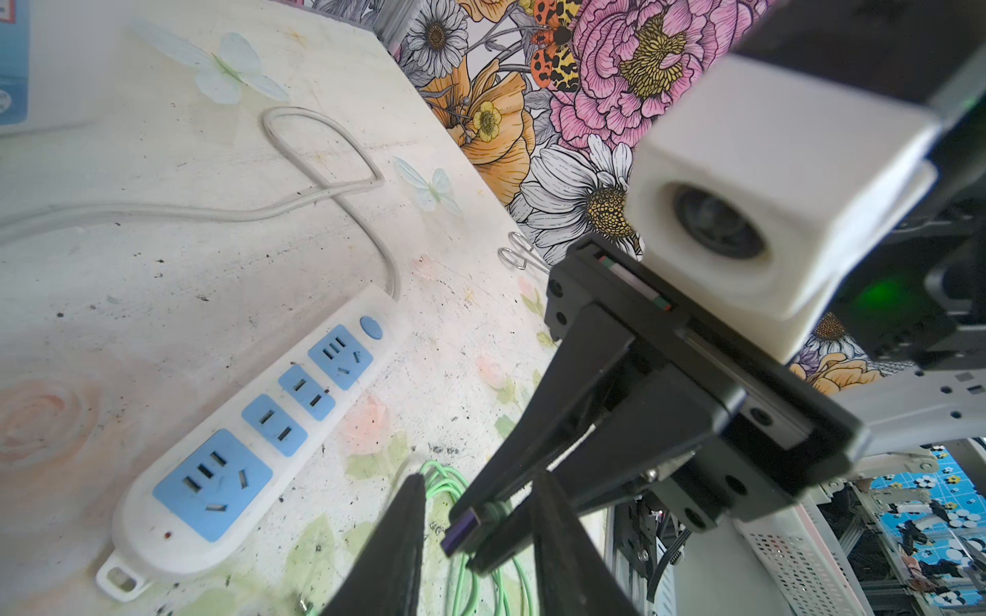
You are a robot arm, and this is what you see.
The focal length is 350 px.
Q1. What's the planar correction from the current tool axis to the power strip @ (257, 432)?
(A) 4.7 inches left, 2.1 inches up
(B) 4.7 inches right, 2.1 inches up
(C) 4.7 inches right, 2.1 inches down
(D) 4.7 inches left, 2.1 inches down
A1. (D)

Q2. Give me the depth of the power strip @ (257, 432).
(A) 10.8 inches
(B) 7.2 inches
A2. (B)

